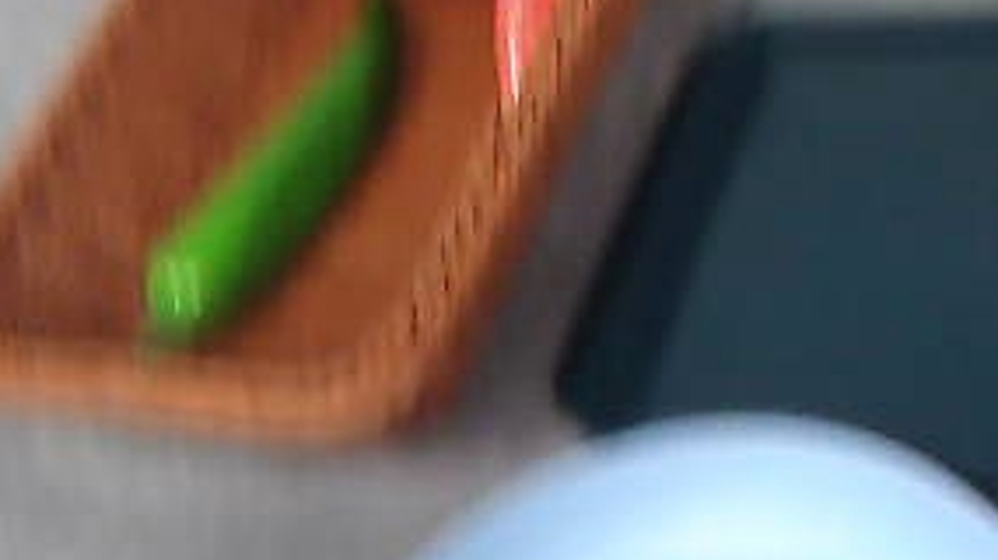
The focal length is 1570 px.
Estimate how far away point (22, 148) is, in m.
0.51
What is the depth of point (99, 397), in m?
0.44
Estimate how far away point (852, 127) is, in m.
0.47
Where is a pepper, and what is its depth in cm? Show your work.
Location: (236, 236)
Edges: (152, 338), (395, 43)
Size in pixels = √((395 − 152)² + (338 − 43)²) = 382 px
Real size ≈ 12.8 cm
Distance = focal length × real size / size in pixels = 1570 × 12.8 / 382 = 52.6 cm
